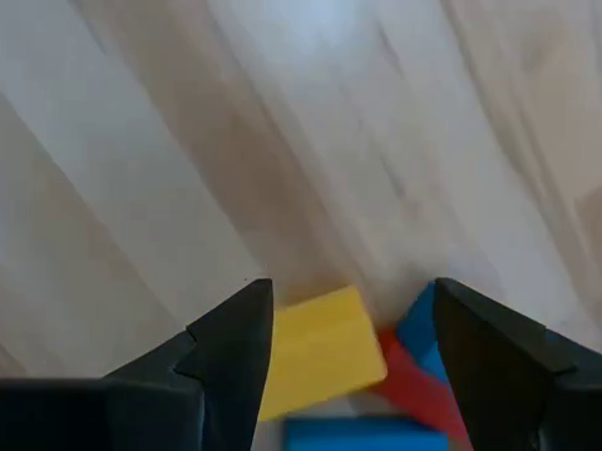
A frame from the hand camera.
I want to know the distance between the gripper fingertips and the yellow block at (327, 362). I need it in m.
0.054 m.
Left or right of the claw is the red block at (423, 396)?
Right.
Could you estimate how far the blue block at (348, 427) is from the fingertips of the gripper, in m?
0.106 m.
Say the depth of the red block at (423, 396). I need it in m.
0.172 m.
